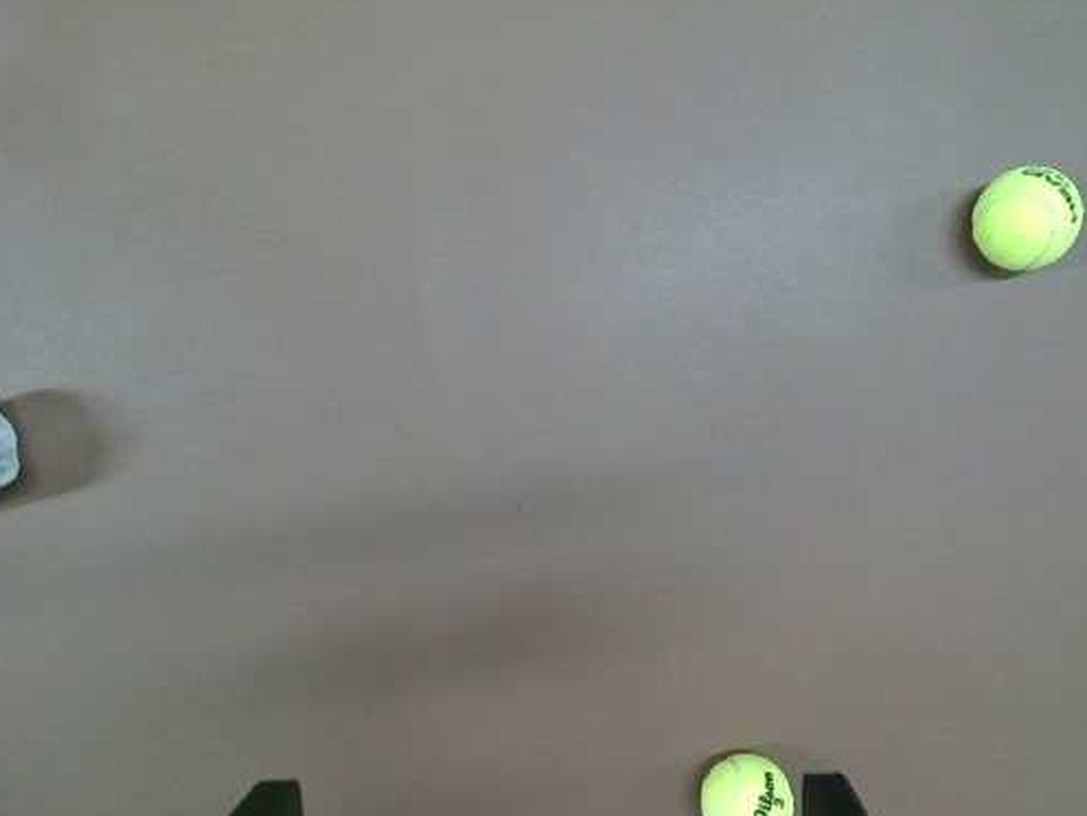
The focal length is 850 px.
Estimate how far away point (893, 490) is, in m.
0.62
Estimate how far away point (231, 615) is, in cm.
65.0
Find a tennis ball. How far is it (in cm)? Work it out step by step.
Location: (1026, 218)
Edge pixels: (992, 182), (1063, 253)
Span in the image = sqrt((1063 - 992)^2 + (253 - 182)^2) = 100 px
Actual span ≈ 6.6 cm
Depth = focal length * actual span / span in the image = 850 * 6.6 / 100 = 56.1 cm
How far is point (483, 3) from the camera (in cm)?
57.8
